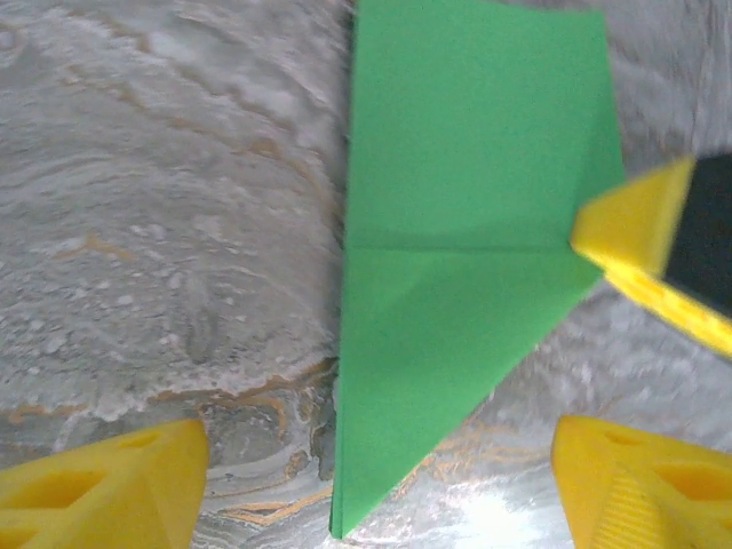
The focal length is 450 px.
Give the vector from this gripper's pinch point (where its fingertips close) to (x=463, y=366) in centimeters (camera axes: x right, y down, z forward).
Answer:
(3.0, -0.4, 6.1)

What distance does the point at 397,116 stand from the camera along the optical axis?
0.166 m

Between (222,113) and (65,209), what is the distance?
0.058 meters

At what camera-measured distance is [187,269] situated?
14.7cm

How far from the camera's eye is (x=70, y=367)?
0.134m

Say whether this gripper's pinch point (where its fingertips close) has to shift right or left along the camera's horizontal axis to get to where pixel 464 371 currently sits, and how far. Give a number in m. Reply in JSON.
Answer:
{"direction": "right", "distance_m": 0.031}

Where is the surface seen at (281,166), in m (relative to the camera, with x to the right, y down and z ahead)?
(-0.032, -0.039, 0.160)

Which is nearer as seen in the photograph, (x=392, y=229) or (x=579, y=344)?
(x=392, y=229)

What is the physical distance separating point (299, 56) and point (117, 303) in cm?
10.7

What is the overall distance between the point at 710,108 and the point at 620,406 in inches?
6.58

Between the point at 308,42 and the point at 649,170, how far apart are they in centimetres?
17.2

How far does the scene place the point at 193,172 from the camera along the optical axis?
150mm

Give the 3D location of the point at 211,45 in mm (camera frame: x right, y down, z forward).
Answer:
(-56, -80, 155)

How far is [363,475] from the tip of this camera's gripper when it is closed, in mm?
66

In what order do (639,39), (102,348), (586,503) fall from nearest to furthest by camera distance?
1. (586,503)
2. (102,348)
3. (639,39)

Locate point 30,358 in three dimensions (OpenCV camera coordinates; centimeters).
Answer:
(-10.1, 2.5, 13.1)

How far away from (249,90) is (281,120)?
0.58 inches

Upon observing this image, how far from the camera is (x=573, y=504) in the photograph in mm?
90

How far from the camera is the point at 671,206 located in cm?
12.1

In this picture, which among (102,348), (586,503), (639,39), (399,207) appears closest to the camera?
(586,503)

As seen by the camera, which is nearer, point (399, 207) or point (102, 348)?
point (102, 348)

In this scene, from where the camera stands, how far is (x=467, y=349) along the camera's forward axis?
155 mm

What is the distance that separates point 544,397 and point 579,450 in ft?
0.361

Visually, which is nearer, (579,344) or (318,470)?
(318,470)

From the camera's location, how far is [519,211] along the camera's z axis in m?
0.165

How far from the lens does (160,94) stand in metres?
0.149

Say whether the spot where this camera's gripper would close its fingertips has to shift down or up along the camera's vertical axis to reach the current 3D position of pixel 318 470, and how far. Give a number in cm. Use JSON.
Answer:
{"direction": "down", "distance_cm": 3.3}
